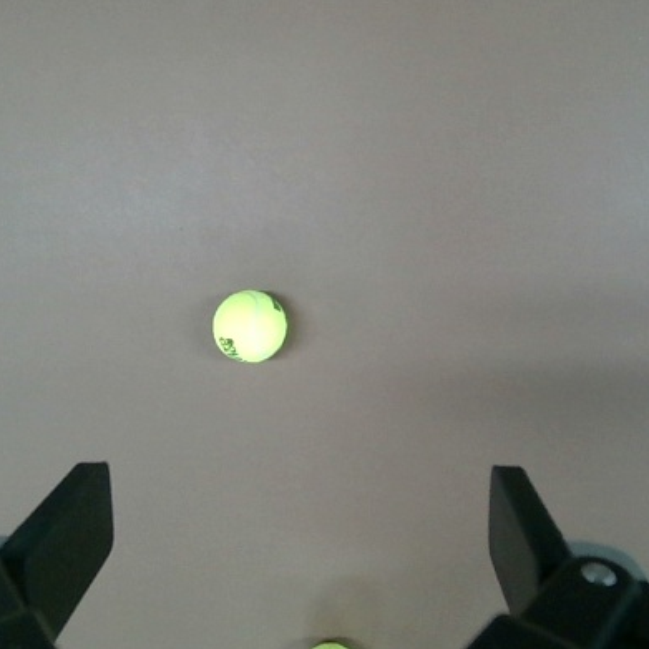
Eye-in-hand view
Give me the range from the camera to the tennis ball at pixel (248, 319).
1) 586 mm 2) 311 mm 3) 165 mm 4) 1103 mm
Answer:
1) 586 mm
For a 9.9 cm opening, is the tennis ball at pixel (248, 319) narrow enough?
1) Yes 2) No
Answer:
1) Yes
